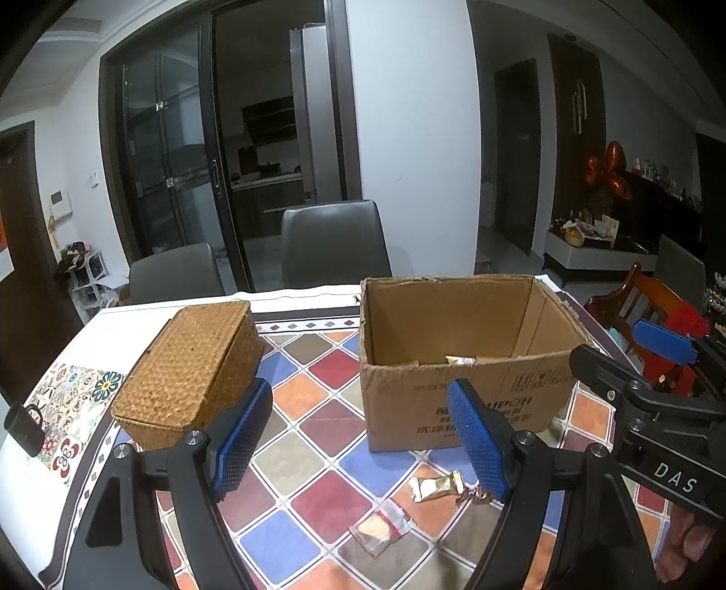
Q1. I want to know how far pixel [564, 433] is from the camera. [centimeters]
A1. 27.1 cm

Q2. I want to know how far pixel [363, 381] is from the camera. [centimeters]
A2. 22.4 cm

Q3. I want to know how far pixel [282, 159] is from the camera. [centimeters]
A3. 308.0 cm

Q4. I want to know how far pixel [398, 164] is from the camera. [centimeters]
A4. 116.3 cm

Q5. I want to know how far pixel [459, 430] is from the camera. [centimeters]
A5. 10.0 cm

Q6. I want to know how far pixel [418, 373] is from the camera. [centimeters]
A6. 21.2 cm

